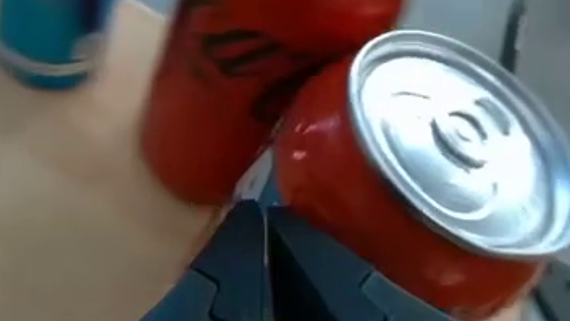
Measured from the camera, the spot at (47, 50) is 19.0 centimetres away.
The spot at (335, 273) lies at a distance from the spot at (13, 275) of about 14.6 centimetres.
Looking through the camera, the spot at (469, 29) is about 210.6 centimetres away.
Comparing the spot at (13, 275) and the spot at (335, 273), the more distant object is the spot at (13, 275).
